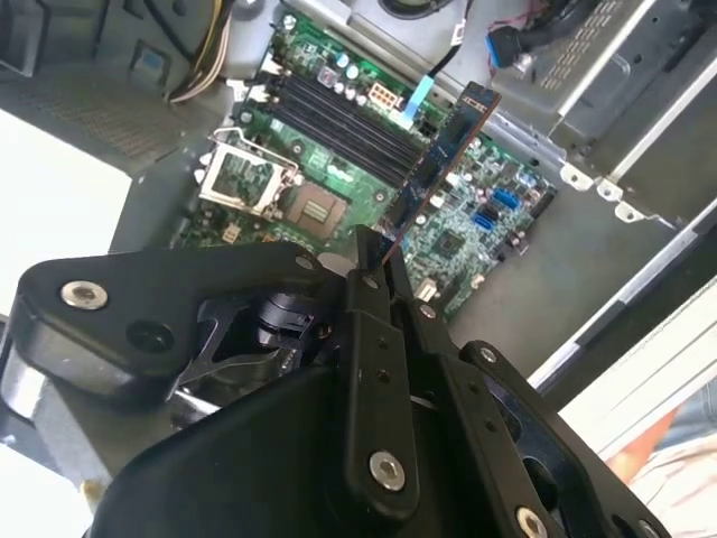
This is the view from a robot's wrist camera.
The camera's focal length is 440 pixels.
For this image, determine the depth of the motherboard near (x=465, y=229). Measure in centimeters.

37.0 centimeters

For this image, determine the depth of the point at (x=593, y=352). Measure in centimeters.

23.6 centimeters

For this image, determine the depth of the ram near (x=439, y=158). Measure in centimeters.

14.0 centimeters

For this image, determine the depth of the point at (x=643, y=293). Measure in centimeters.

21.8 centimeters

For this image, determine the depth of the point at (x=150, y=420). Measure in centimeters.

6.8 centimeters

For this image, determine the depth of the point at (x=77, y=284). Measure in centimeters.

7.2 centimeters

